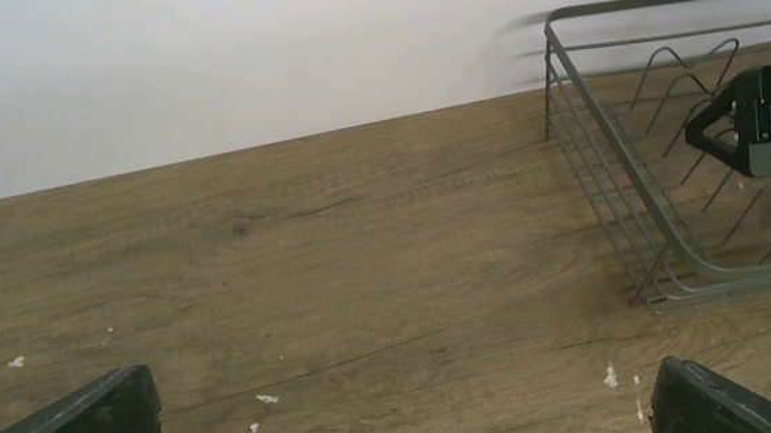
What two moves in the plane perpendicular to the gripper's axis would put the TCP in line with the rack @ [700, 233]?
0.244 metres right and 0.135 metres down.

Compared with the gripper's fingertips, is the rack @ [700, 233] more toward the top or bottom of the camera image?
Top.

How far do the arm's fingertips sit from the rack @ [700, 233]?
0.417 metres.

